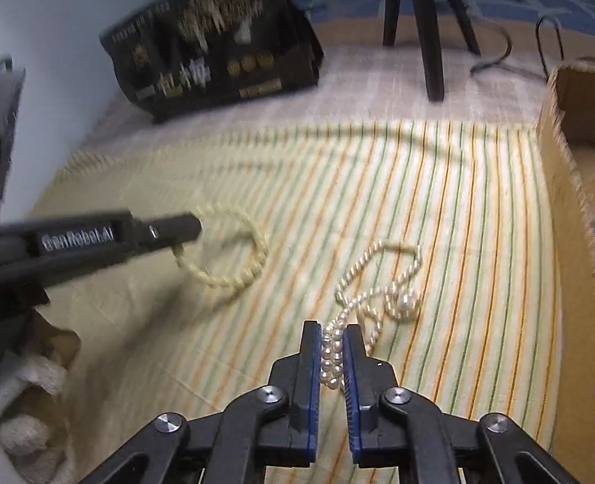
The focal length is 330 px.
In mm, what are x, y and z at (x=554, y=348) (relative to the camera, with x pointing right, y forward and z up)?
(124, 117, -52)

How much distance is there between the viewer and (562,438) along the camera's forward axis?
0.082 meters

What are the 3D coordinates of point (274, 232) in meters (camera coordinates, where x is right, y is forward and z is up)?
(-0.015, 0.211, 0.006)

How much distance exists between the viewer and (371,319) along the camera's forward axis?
0.160 m

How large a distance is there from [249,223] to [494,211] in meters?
0.158

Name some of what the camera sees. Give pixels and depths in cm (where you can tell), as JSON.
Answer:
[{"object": "pearl necklace", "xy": [404, 305]}, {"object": "cloth", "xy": [456, 206], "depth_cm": 17.7}, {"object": "cardboard box", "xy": [568, 217], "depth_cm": 11.2}]

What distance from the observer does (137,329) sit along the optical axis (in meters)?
0.207

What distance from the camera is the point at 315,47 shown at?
299mm

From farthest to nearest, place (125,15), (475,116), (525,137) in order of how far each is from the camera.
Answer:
(125,15), (475,116), (525,137)

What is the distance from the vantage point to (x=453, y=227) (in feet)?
0.563

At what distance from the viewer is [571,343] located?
99mm

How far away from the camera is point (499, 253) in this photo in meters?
0.153

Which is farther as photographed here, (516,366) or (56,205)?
(56,205)

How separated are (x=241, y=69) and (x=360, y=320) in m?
0.267

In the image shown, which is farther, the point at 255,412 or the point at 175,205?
the point at 175,205

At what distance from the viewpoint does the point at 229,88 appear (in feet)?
1.033

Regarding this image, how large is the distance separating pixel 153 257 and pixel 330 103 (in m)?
0.198

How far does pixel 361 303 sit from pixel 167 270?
14.1cm
